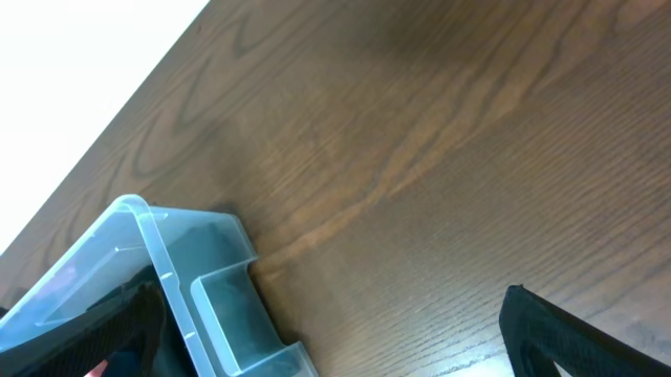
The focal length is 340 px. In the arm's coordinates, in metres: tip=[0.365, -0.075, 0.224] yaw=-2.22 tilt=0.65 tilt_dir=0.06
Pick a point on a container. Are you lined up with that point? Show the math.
Container: pixel (194, 245)
Where the gripper would land if lowered vertically: (448, 238)
Error right in the picture ~ -0.221 m
Error up in the picture ~ -0.011 m
Picture right, in the arm's axes = (cos(yaw), sin(yaw)) = (cos(-2.22), sin(-2.22)) = (-0.605, -0.797)
Picture up, in the arm's axes = (-sin(yaw), cos(yaw)) = (0.797, -0.605)
Move = error right * picture right + error up * picture up = -0.221 * (-0.605, -0.797) + (-0.011) * (0.797, -0.605) = (0.125, 0.183) m
Goal = tip + move = (0.365, -0.075) + (0.125, 0.183) = (0.490, 0.108) m
Distance to move = sqrt(0.125**2 + 0.183**2) = 0.222 m
Lined up (within 0.02 m)? 0.222 >= 0.02, so no
